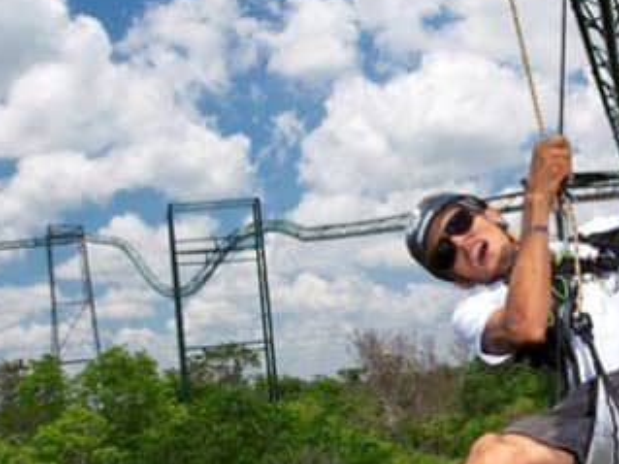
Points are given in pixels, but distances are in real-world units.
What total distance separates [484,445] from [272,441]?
25500mm

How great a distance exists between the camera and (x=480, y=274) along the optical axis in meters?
3.83

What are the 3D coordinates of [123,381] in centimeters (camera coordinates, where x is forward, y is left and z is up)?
(3551, 510, -416)

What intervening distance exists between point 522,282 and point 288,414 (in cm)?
2662

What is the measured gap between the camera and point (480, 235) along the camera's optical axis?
150 inches

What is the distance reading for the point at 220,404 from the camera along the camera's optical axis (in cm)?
3021

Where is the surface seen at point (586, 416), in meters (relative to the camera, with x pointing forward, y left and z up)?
(3.25, -0.75, -0.50)

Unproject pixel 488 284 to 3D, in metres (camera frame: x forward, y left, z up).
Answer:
(3.85, -0.57, -0.17)

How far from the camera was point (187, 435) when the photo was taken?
2914cm

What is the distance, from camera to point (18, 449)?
30.0 meters

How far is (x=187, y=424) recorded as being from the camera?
29.5 meters

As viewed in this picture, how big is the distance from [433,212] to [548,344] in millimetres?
570

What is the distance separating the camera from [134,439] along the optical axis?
108 feet

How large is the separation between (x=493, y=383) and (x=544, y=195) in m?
36.7

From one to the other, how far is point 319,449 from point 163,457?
4131mm

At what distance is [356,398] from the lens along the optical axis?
45867 mm

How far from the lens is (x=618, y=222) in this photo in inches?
155
